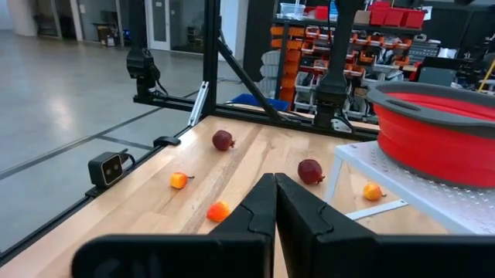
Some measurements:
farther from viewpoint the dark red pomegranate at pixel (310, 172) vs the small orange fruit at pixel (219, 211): the dark red pomegranate
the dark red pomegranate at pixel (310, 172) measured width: 4.6 cm
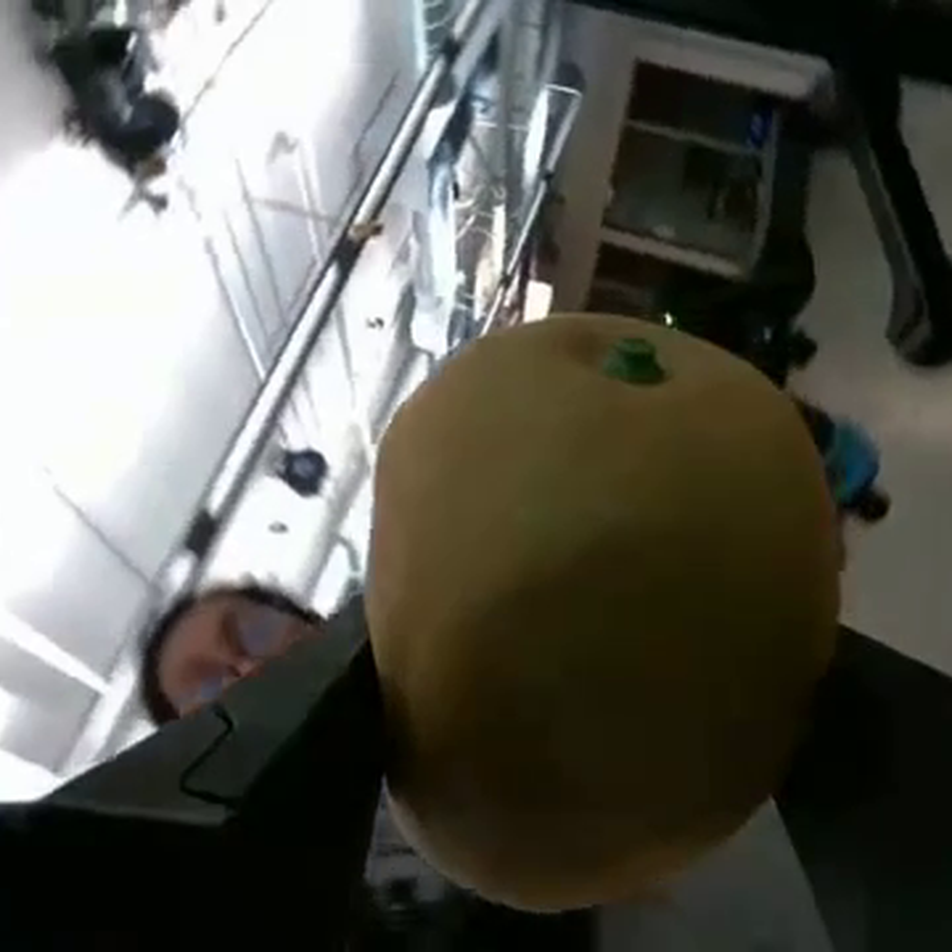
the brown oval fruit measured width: 4.5 cm
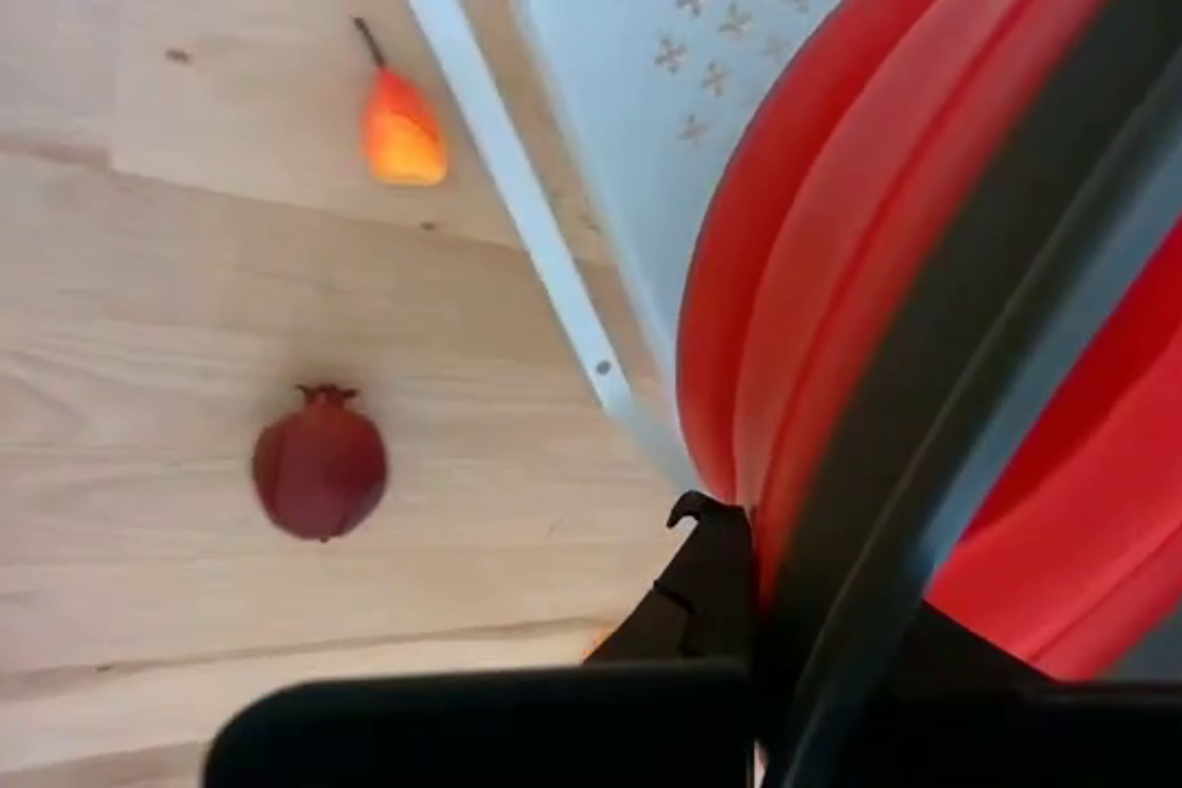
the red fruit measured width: 4.4 cm
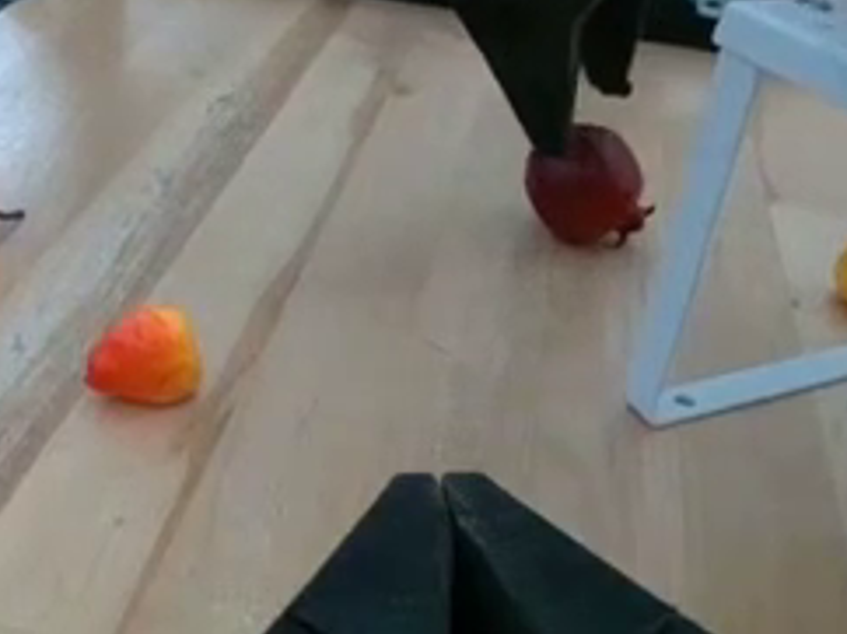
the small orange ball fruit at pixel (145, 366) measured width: 3.3 cm
